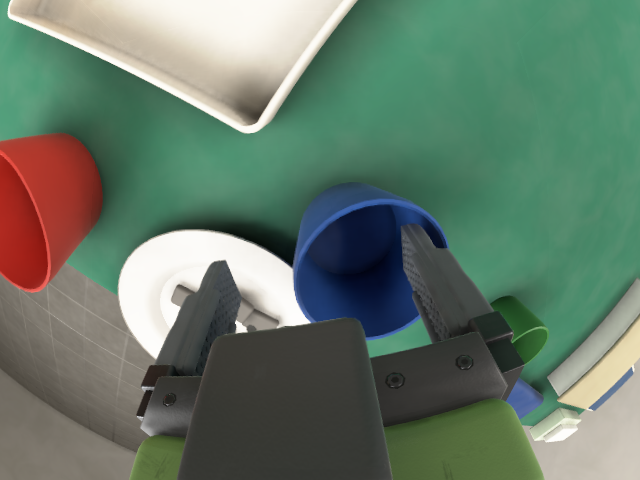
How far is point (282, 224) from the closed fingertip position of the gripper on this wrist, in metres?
0.06

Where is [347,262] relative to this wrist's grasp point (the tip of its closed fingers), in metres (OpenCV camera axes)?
(0.023, 0.003, 0.058)

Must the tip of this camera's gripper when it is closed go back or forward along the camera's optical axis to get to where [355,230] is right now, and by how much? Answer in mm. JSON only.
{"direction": "forward", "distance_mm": 48}

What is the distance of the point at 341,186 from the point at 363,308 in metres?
0.08

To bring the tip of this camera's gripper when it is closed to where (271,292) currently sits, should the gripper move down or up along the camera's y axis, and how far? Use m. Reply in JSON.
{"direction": "down", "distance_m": 0.028}

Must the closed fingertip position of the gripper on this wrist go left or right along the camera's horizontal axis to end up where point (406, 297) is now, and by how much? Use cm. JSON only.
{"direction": "right", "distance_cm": 5.8}

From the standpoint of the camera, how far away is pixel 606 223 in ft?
0.73

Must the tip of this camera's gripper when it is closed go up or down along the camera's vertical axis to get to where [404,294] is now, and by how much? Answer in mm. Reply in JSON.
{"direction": "down", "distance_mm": 22}

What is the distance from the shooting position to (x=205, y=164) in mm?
185

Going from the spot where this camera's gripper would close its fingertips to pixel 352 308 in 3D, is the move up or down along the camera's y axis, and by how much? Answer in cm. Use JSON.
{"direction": "down", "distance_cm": 3.2}

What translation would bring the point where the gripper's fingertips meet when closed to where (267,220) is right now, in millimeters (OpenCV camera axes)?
(-36, -27, 49)

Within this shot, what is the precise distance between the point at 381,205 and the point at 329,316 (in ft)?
0.28

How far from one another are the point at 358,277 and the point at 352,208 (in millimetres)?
97

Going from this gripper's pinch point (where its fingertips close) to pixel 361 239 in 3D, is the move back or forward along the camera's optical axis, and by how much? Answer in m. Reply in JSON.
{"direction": "forward", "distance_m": 0.052}

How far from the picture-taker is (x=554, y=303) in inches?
10.77

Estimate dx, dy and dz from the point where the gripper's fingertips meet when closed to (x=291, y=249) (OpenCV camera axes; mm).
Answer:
(-19, -6, 61)

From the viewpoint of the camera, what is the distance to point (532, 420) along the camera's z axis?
47.5 centimetres

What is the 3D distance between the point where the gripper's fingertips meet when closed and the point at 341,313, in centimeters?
4.3

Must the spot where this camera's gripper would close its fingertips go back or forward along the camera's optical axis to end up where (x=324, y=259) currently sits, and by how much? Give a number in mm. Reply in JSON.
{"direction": "forward", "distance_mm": 55}

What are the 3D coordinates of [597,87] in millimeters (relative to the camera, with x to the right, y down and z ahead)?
(257, -141, 155)
